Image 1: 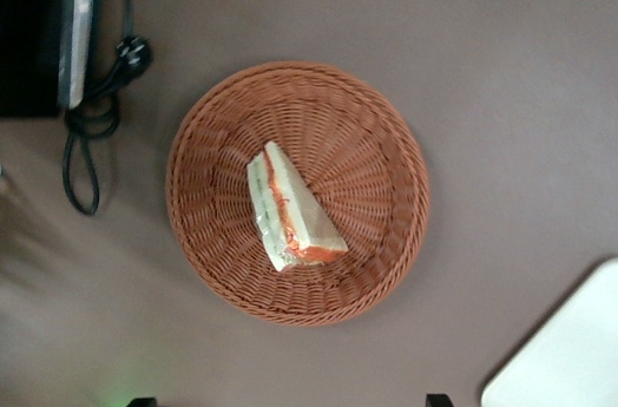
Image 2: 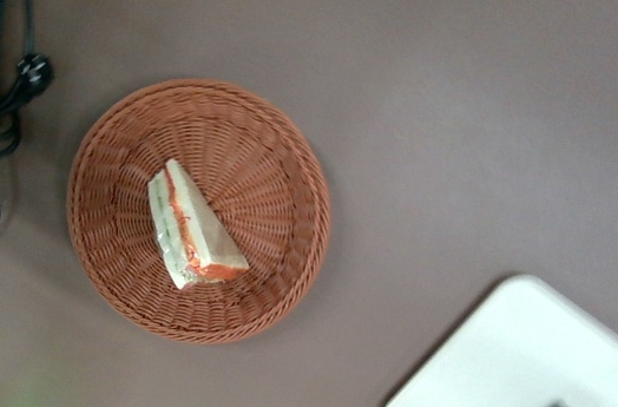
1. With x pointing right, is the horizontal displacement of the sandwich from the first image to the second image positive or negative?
negative
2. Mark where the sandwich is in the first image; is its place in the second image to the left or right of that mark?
left
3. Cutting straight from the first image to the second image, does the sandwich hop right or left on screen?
left
